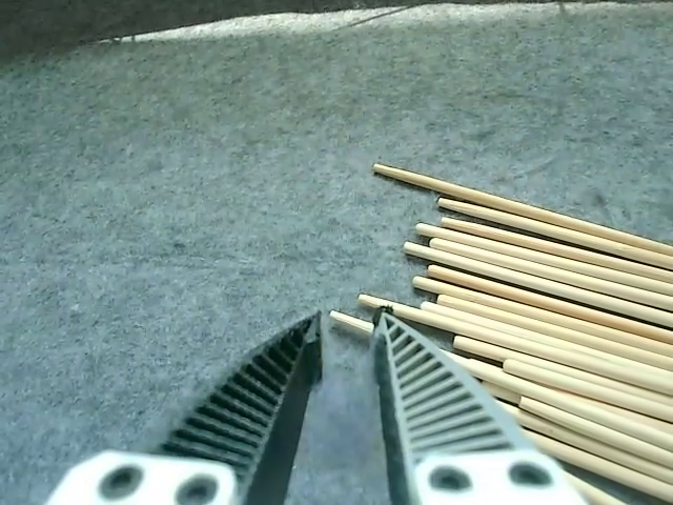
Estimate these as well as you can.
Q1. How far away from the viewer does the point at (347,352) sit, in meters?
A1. It's 0.207 m away.

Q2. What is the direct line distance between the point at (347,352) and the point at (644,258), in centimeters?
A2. About 13.4 cm apart.

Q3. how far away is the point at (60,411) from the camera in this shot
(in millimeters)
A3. The point at (60,411) sits about 213 mm away.

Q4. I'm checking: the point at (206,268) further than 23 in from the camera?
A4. Nope.

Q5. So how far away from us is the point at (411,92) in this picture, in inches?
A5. That's 11.4 in.

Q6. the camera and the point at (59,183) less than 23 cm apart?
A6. Nope.

